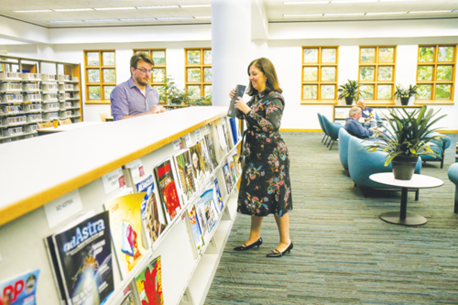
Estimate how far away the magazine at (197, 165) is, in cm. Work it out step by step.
Edge pixels: (194, 145), (201, 184)
Real span ~ 25.4 cm
Span in pixels = sqrt((201 - 194)**2 + (184 - 145)**2) = 40 px
Focal length ~ 340 px
Distance from the camera = focal length * real span / span in pixels = 340 * 25.4 / 40 = 215.9 cm
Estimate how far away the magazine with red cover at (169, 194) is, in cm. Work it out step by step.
Edge pixels: (161, 162), (173, 218)
Real span ~ 26.8 cm
Span in pixels = sqrt((173 - 161)**2 + (218 - 162)**2) = 57 px
Distance from the camera = focal length * real span / span in pixels = 340 * 26.8 / 57 = 159.9 cm
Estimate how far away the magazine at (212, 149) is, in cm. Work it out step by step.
Edge pixels: (207, 134), (215, 167)
Real span ~ 26.2 cm
Span in pixels = sqrt((215 - 207)**2 + (167 - 134)**2) = 34 px
Distance from the camera = focal length * real span / span in pixels = 340 * 26.2 / 34 = 262.0 cm
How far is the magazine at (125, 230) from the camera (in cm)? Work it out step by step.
Edge pixels: (110, 200), (127, 274)
Real span ~ 26.0 cm
Span in pixels = sqrt((127 - 110)**2 + (274 - 200)**2) = 76 px
Distance from the camera = focal length * real span / span in pixels = 340 * 26.0 / 76 = 116.3 cm
